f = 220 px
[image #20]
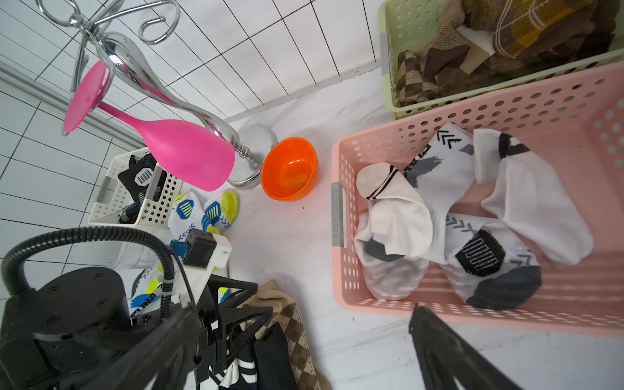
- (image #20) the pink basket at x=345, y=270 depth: 265 mm
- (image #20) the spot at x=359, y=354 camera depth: 291 mm
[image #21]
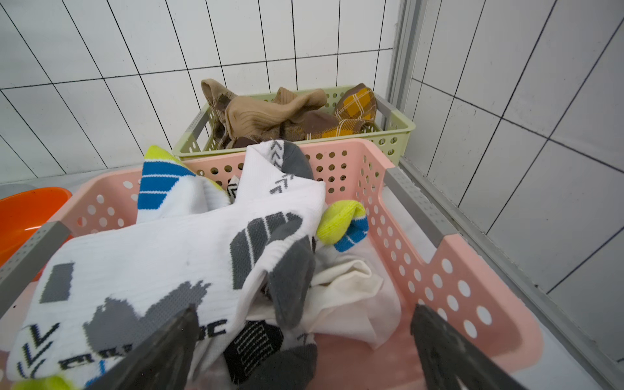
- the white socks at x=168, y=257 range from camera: 146 mm
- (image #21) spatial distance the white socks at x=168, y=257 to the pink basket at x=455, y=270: 186 mm
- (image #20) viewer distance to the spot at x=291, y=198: 353 mm
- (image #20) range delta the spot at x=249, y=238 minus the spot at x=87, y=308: 263 mm
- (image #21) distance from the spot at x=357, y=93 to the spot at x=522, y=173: 250 mm
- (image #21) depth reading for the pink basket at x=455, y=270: 136 mm
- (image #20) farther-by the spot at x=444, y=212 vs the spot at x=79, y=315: 65 mm
